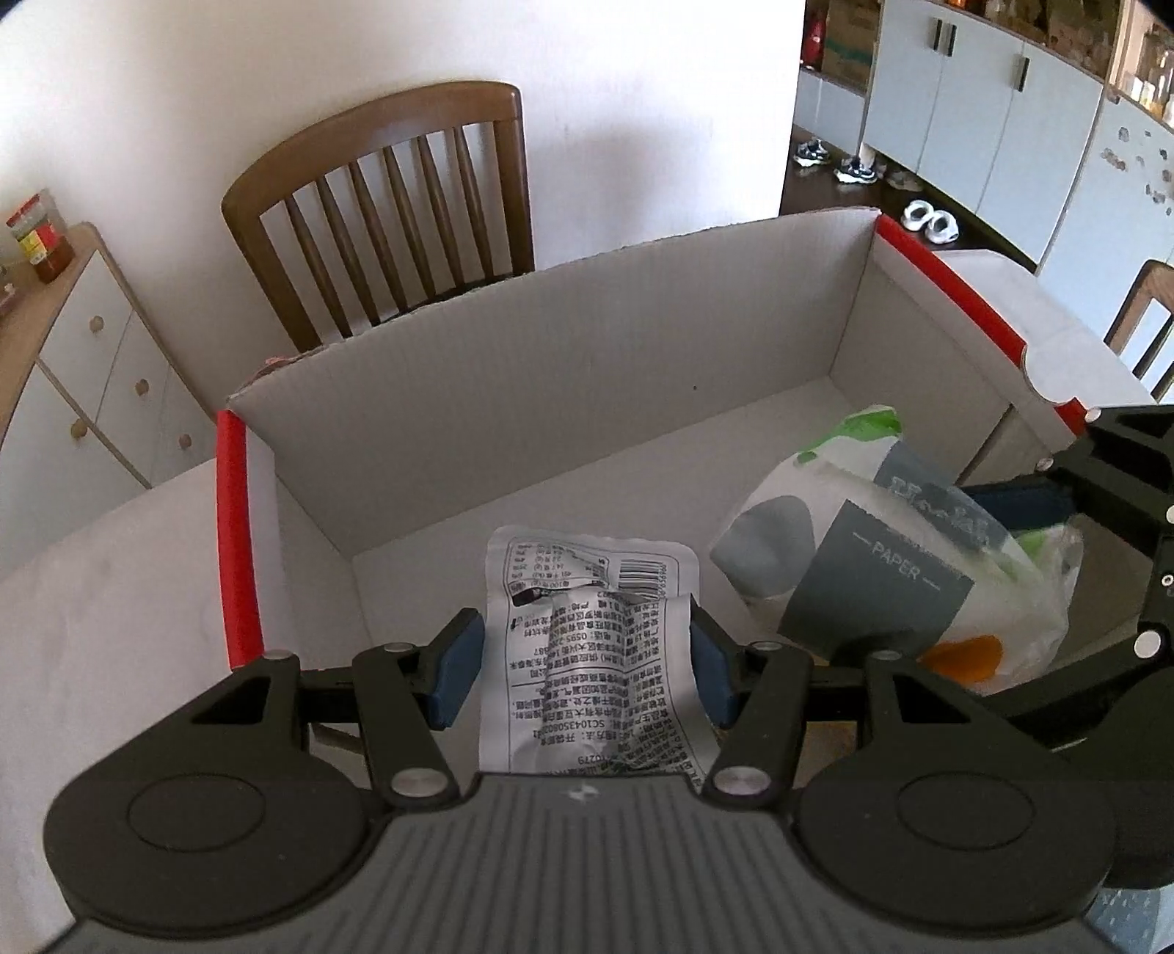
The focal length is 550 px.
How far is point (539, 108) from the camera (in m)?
0.730
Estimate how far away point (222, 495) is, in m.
0.133
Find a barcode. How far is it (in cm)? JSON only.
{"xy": [642, 577], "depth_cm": 16.2}
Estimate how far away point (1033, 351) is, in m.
0.299
